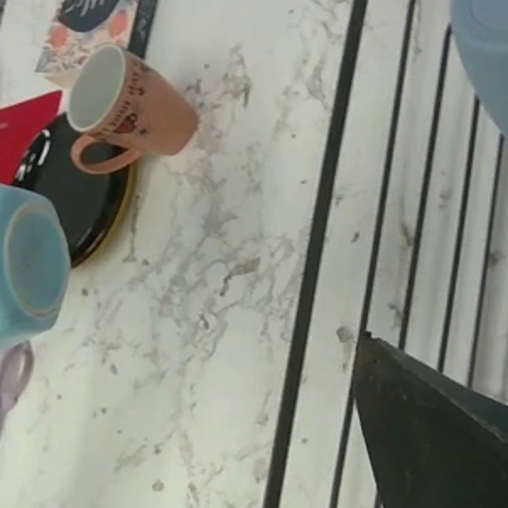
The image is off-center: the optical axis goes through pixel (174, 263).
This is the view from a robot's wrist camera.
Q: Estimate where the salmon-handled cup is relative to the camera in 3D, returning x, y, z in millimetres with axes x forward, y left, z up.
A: (469, 37, 112)
